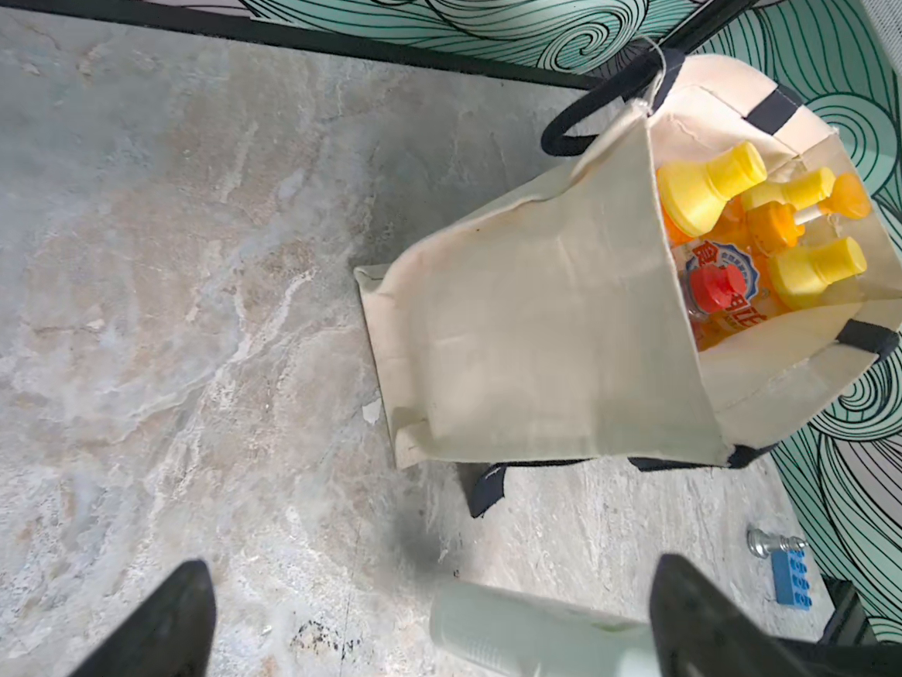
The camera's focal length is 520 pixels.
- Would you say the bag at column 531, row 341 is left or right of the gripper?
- That's right.
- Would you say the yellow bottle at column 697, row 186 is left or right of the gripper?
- That's right.
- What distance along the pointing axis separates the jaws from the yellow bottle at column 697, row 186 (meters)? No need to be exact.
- Around 0.29 m forward.
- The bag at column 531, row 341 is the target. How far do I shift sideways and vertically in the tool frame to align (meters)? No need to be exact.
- It's 0.05 m right and 0.07 m down in the gripper's frame.
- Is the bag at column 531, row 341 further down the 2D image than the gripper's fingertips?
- No.
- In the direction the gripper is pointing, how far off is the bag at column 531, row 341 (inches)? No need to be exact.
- Estimated 7 in.
